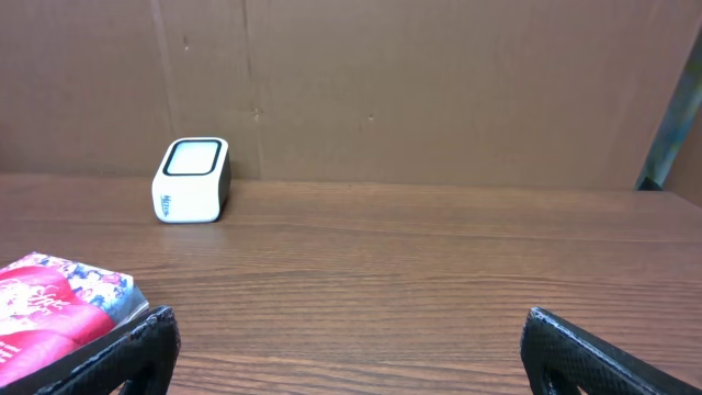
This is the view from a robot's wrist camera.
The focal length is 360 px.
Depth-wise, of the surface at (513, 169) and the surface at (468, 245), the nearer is the surface at (468, 245).
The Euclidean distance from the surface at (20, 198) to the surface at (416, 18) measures 0.684 m.
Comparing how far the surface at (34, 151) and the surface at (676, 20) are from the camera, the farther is the surface at (34, 151).
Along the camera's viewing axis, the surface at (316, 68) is 0.566 m out.
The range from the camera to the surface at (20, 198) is 0.565 m.
